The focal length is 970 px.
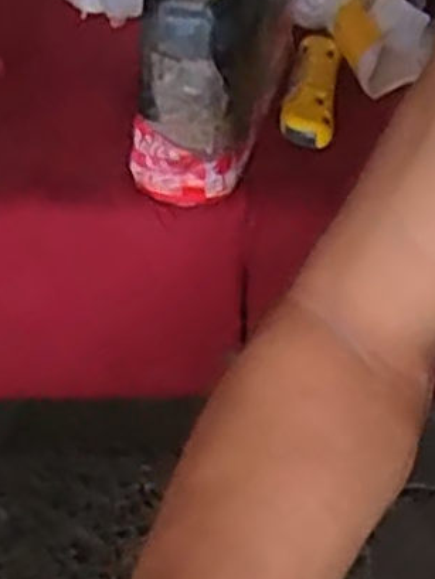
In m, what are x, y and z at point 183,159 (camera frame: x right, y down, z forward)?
(-0.019, -0.073, 0.554)

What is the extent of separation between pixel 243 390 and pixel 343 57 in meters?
0.387

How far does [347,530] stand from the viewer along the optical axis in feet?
1.116

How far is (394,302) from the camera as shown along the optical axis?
32.1 cm

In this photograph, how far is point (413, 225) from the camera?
11.71 inches

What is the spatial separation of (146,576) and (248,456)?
0.052 m

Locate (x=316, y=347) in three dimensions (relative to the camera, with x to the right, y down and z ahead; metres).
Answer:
(0.035, 0.021, 0.342)

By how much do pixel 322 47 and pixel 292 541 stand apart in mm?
437

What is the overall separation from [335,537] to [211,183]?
272 mm

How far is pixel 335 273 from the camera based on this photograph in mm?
335

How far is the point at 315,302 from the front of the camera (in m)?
0.344

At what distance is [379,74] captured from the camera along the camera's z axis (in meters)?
0.647

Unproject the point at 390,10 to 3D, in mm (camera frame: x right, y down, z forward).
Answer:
(115, -185, 645)

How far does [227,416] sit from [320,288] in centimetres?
5.6

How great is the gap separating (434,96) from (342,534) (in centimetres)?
15.4

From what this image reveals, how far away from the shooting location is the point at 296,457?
1.084 feet

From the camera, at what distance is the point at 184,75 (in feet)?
1.734

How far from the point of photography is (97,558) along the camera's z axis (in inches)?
49.54
